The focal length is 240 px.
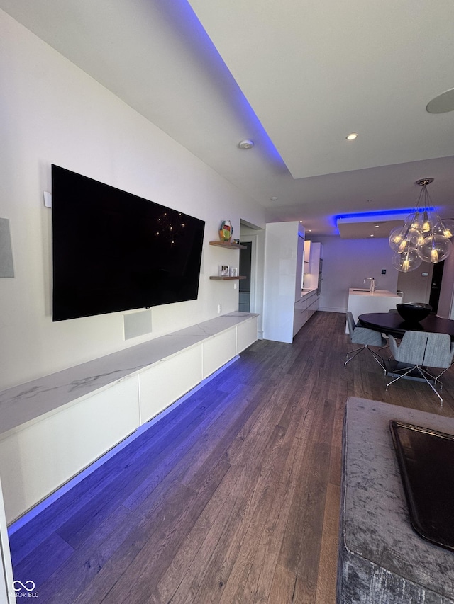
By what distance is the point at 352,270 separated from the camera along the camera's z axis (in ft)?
25.5

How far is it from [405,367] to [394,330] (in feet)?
3.38

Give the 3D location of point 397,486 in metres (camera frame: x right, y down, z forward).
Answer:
(0.76, 0.82, 1.05)

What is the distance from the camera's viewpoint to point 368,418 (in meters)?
1.55

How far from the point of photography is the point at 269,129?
1900 millimetres

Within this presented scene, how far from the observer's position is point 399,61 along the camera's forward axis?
1280 millimetres

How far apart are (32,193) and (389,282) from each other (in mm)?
8527

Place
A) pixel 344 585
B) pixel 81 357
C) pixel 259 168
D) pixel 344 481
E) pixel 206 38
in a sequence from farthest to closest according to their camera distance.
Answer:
1. pixel 259 168
2. pixel 81 357
3. pixel 206 38
4. pixel 344 481
5. pixel 344 585

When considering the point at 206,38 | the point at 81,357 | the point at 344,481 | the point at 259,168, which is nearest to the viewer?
the point at 344,481

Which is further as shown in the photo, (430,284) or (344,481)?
(430,284)

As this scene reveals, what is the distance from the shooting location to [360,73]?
53.7 inches

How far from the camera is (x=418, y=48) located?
120cm

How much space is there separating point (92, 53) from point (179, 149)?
3.52ft

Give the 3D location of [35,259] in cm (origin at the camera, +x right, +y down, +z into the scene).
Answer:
(-115, -26, 143)

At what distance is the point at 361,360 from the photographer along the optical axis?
404 centimetres

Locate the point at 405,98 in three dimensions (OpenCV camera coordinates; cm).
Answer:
(115, -131, 153)

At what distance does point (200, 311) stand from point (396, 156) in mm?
2571

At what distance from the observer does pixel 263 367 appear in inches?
143

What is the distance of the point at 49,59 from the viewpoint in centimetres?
142

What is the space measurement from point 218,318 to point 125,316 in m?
1.51

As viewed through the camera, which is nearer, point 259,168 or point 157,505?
point 157,505

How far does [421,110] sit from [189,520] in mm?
3063

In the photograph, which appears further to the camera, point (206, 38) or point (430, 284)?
point (430, 284)
